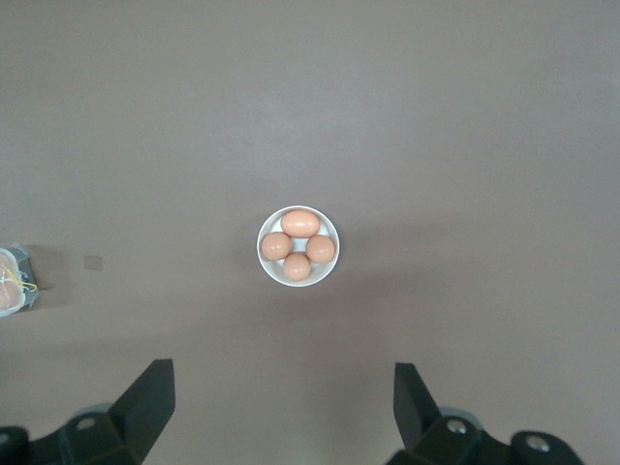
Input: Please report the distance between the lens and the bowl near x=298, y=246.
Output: 57.7 centimetres
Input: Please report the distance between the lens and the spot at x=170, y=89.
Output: 55.4 centimetres
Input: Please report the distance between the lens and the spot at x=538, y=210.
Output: 58.3 centimetres
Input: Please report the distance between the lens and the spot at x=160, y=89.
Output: 55.4 centimetres
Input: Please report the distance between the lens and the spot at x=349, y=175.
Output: 57.5 centimetres
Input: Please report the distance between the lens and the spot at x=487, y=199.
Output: 58.0 centimetres
